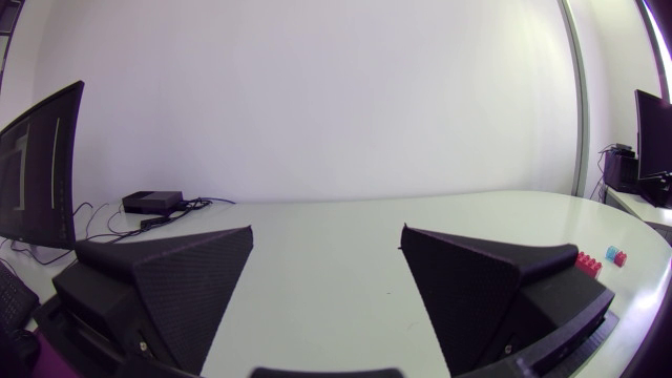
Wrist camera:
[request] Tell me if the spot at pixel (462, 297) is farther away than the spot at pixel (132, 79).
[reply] No
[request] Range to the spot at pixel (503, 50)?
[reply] 69.4 centimetres
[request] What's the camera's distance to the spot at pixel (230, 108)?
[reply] 74.2 centimetres
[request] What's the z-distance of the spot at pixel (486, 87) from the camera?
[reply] 73.0 centimetres
